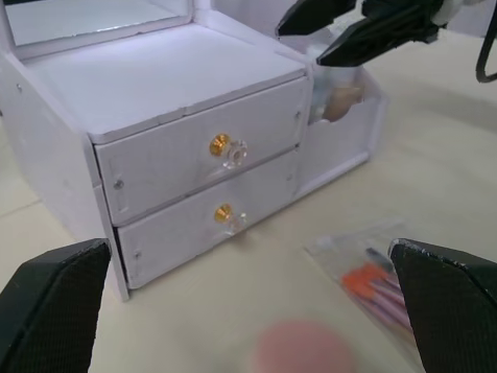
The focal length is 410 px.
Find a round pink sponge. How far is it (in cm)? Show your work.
Position in the image: (302, 363)
Endpoints: (254, 369), (354, 369)
Span in pixels = 354 - 254 = 100 px
True span: about 5.4 cm
Distance from the camera = focal length * true span / span in pixels = 410 * 5.4 / 100 = 22.1 cm
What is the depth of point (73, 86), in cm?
24.9
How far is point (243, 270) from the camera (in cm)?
29.5
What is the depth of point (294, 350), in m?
0.228
